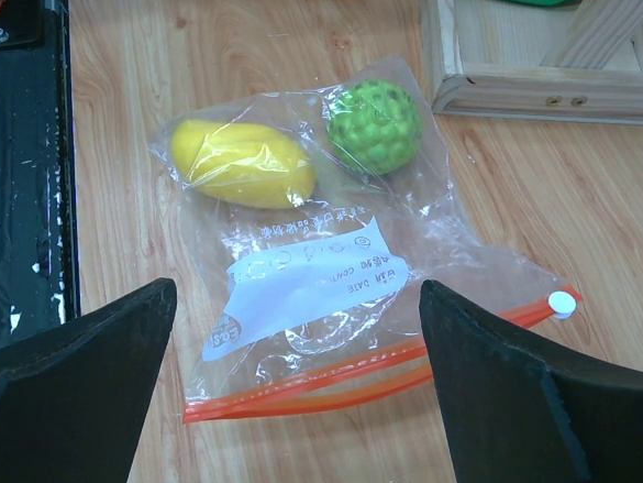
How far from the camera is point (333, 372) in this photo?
24.0 centimetres

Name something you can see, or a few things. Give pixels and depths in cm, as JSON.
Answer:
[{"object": "white label", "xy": [297, 283], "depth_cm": 24.8}, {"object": "green round ball", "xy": [375, 125], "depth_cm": 31.7}, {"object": "yellow oval fruit", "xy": [242, 164], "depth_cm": 30.8}]

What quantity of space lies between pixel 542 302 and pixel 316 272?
0.494 feet

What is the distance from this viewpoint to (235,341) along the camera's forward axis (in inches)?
9.98

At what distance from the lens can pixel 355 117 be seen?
32.0cm

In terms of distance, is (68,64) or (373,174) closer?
(373,174)

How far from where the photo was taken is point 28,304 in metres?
0.33

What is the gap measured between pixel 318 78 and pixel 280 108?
0.06 meters

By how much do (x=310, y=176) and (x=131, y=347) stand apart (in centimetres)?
23.6

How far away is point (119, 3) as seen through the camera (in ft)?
1.49

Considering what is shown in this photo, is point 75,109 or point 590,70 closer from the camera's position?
point 590,70

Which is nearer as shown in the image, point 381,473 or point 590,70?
point 381,473

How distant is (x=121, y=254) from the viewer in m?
0.35

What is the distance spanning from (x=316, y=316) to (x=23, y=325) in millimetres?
237

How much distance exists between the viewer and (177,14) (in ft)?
1.48

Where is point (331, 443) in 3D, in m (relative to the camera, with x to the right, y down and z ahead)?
(0.007, 0.141, 0.300)

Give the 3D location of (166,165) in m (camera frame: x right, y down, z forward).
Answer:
(-0.139, -0.068, 0.380)

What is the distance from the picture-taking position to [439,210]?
1.205 ft
